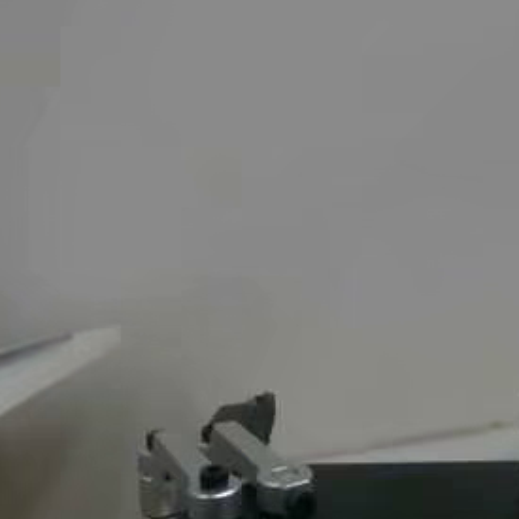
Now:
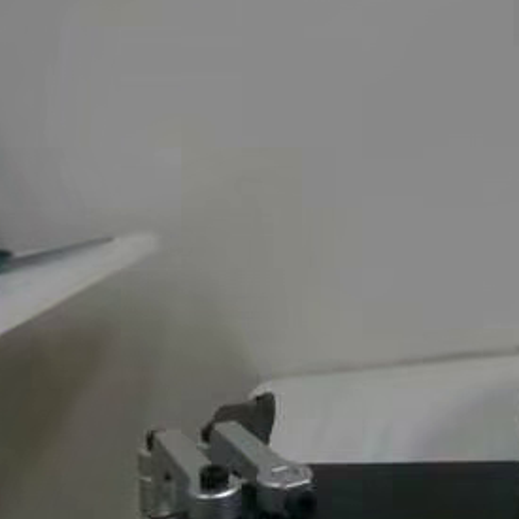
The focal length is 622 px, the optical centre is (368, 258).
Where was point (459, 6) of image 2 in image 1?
[413, 93]
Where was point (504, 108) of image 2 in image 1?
[463, 188]
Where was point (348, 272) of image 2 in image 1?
[317, 358]
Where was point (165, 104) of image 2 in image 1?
[128, 198]
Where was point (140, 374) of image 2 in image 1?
[107, 474]
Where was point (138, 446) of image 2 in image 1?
out of view
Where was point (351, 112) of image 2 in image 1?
[314, 198]
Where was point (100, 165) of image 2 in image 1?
[64, 260]
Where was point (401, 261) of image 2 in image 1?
[370, 344]
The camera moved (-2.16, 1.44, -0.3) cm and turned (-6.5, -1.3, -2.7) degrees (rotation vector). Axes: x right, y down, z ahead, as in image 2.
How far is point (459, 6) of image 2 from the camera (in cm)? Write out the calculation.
Match in image 1: (413, 93)
Lens distortion: small
Corrected for the turn = (413, 93) rotated by (6.5, 1.3, 2.7) degrees = (439, 17)
Parallax in x = 439 − 459 = -20 px
Pixels from centre = 439 − 368 = 71 px
Depth = (focal length × move right − pixels from centre × move ahead) / parallax = (622 × (-2.16) − 71 × (-0.3)) / (-20) = (-1343.52 − (-21.3)) / (-20) = -1322.22 / (-20) = 66.1 cm
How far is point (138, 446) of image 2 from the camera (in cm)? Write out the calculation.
Match in image 1: out of view, so can't triangulate
Depth by eye ≈ 83.5 cm
